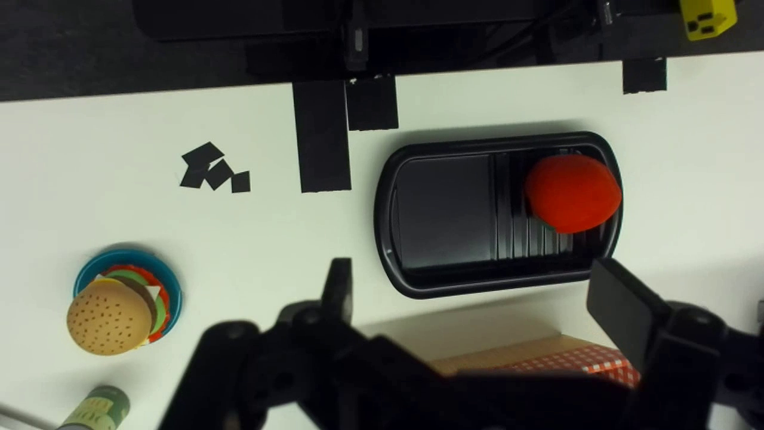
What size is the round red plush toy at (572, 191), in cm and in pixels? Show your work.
True size: about 7.6 cm
Edges: (559, 155), (587, 230)
Size in the image = sqrt((587 - 559)^2 + (230 - 155)^2) = 80 px
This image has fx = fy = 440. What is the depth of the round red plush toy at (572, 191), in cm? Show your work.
Distance from the camera = focal length * true size / size in the image = 440 * 7.6 / 80 = 41.8 cm
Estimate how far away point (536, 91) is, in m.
0.453
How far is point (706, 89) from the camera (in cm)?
47.5
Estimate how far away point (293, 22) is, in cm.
40.7
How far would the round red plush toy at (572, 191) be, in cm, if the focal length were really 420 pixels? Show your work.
Distance from the camera = focal length * true size / size in the image = 420 * 7.6 / 80 = 39.9 cm
